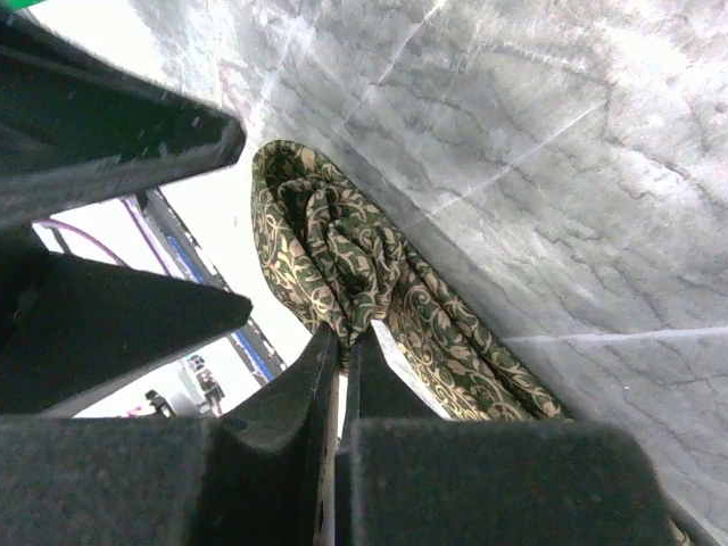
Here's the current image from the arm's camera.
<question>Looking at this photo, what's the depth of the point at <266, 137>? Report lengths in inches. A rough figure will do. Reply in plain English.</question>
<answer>In camera coordinates, the point at <266, 137> has a depth of 7 in.</answer>
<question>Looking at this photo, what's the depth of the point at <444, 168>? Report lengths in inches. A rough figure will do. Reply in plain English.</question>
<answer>In camera coordinates, the point at <444, 168> has a depth of 5 in.</answer>
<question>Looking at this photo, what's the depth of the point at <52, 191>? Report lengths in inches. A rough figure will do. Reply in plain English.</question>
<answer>In camera coordinates, the point at <52, 191> has a depth of 4 in.</answer>
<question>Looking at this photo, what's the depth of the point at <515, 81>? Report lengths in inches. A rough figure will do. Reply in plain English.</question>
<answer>In camera coordinates, the point at <515, 81> has a depth of 3 in.</answer>
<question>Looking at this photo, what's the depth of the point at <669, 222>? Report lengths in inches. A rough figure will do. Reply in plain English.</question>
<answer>In camera coordinates, the point at <669, 222> has a depth of 3 in.</answer>
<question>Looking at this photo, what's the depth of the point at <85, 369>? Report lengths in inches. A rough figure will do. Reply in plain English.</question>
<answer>In camera coordinates, the point at <85, 369> has a depth of 6 in.</answer>
